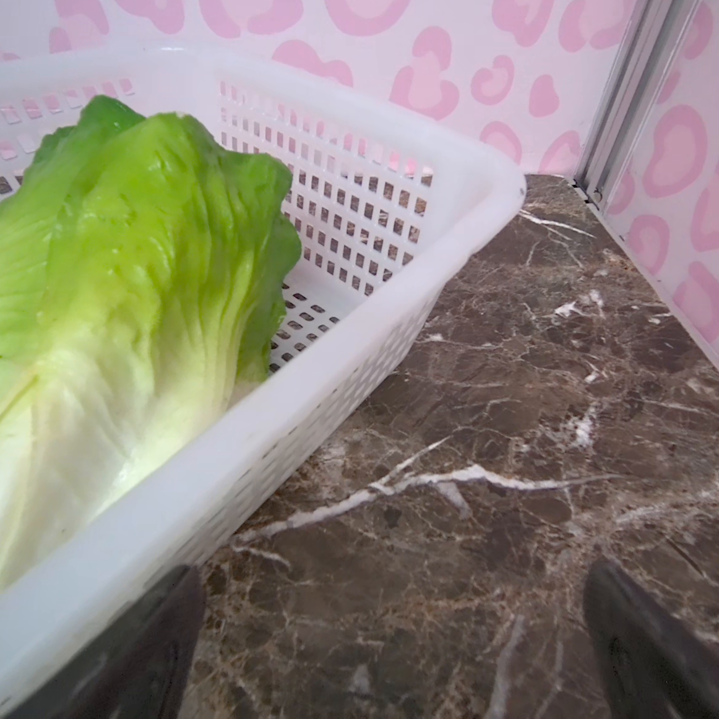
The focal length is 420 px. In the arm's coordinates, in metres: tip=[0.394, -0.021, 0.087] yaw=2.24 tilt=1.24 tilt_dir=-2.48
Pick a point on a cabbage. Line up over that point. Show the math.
Cabbage: pixel (42, 367)
Where the gripper would land: (379, 658)
Gap right in the picture: about -0.090 m
Gap up in the picture: about 0.042 m
Picture right, in the arm's axes = (cos(yaw), sin(yaw)) = (cos(2.24), sin(2.24)) = (-0.620, 0.784)
Picture up, in the arm's axes = (-sin(yaw), cos(yaw)) = (-0.784, -0.620)
Move = gap right * picture right + gap up * picture up = -0.090 * (-0.620, 0.784) + 0.042 * (-0.784, -0.620) = (0.023, -0.097) m
Goal = tip + move = (0.394, -0.021) + (0.023, -0.097) = (0.417, -0.118) m
Length of the move = sqrt(0.023^2 + (-0.097)^2) = 0.100 m
Lined up already (within 0.02 m)? 0.100 >= 0.02, so no
